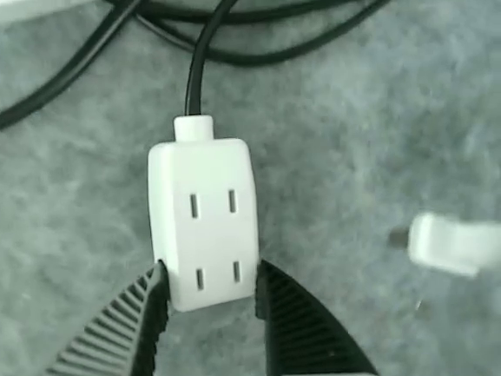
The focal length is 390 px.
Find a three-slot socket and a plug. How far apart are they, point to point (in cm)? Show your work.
Three-slot socket: at (194, 206), depth: about 11.0 cm
Plug: at (201, 177), depth: about 11.0 cm
Gap in the image plane: about 0.8 cm
Depth gap = 11.0 - 11.0 = 0.0 cm
Straight-line distance = sqrt(gap in the image plane^2 + depth gap^2) = sqrt(0.8^2 + 0.0^2) = 0.8 cm
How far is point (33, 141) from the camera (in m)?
0.119
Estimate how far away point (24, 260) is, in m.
0.122
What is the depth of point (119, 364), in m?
0.080
